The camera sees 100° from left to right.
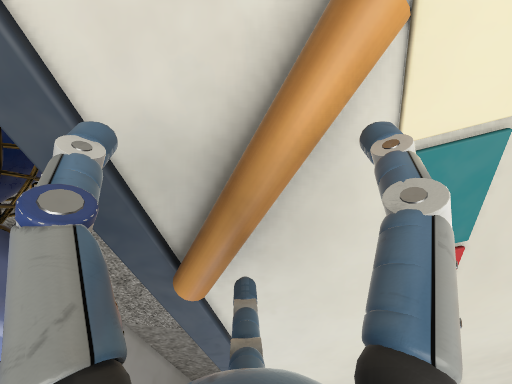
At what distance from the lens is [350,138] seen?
0.566 feet

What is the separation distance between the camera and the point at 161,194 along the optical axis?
19.0cm

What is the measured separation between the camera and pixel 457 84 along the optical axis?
5.92 inches

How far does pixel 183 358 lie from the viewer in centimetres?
226.3

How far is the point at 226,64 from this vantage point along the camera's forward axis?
0.460 ft

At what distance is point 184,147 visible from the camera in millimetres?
169

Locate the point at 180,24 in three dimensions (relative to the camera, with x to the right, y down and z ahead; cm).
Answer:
(-4.5, -9.9, 12.8)

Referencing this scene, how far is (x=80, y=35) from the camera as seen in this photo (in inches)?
5.05

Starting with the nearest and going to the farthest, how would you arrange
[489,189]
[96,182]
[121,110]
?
[96,182] → [121,110] → [489,189]

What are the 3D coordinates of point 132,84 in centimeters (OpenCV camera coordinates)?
(-8.2, -7.1, 14.3)

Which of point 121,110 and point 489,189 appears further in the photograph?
point 489,189

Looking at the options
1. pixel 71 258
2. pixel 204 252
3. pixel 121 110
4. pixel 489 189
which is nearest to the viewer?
pixel 71 258

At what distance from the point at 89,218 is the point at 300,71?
0.387ft

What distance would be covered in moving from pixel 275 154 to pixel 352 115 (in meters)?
0.07

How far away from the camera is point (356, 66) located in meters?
0.11

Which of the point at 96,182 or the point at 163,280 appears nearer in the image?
the point at 96,182

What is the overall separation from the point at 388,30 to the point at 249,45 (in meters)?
0.08

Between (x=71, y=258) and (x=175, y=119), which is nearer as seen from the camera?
(x=71, y=258)

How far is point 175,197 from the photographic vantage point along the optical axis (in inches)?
7.59

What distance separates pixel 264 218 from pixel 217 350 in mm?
262

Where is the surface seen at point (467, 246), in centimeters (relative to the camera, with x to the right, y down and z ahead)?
(24.7, 6.4, 25.2)

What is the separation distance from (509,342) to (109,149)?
69.9cm

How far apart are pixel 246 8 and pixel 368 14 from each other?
0.223ft
